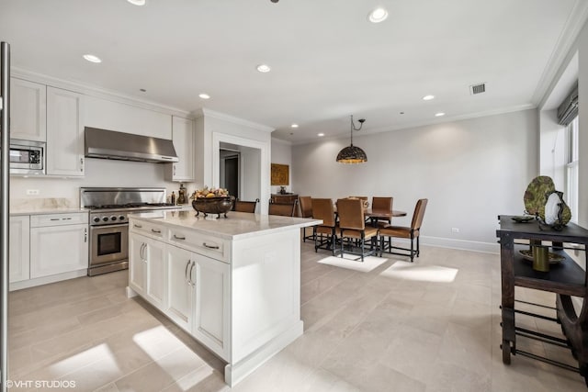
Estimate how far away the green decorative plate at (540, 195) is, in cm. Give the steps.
Edges: (547, 176), (527, 213)
Real size ≈ 32.2 cm
Apparent size = √((547 - 527)² + (213 - 176)²) = 42 px
Focal length ≈ 260 px
Distance = focal length × real size / apparent size = 260 × 32.2 / 42 = 199.3 cm
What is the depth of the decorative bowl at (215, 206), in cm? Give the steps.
Edges: (191, 205), (234, 203)
Real size ≈ 37.9 cm
Apparent size = √((234 - 191)² + (205 - 203)²) = 43 px
Distance = focal length × real size / apparent size = 260 × 37.9 / 43 = 229.2 cm
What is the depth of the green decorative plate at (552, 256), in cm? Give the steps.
Edges: (519, 253), (564, 259)
Real size ≈ 34.2 cm
Apparent size = √((564 - 519)² + (259 - 253)²) = 45 px
Distance = focal length × real size / apparent size = 260 × 34.2 / 45 = 197.6 cm
